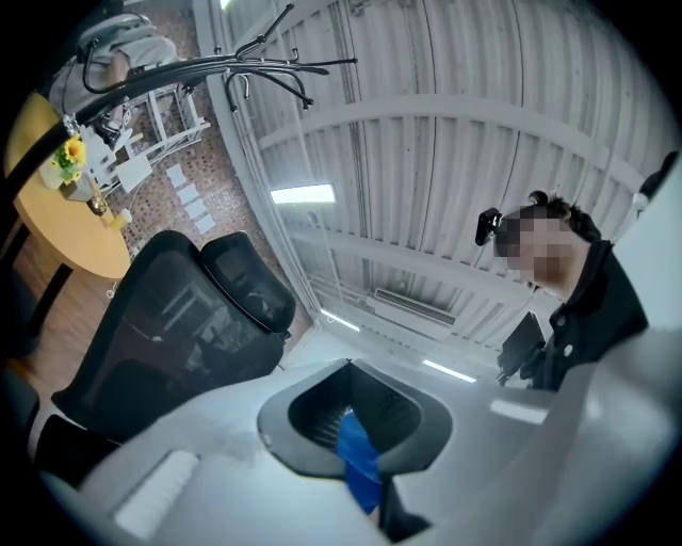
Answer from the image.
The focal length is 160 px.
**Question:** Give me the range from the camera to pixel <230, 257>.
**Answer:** approximately 1.2 feet

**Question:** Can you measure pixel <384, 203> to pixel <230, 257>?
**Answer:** approximately 6.1 feet

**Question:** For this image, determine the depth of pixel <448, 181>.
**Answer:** approximately 4.2 feet

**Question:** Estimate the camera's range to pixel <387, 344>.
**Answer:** approximately 11.8 feet

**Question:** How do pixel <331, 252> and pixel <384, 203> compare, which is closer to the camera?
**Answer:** pixel <384, 203>

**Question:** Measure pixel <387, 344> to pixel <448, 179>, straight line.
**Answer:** approximately 11.5 feet

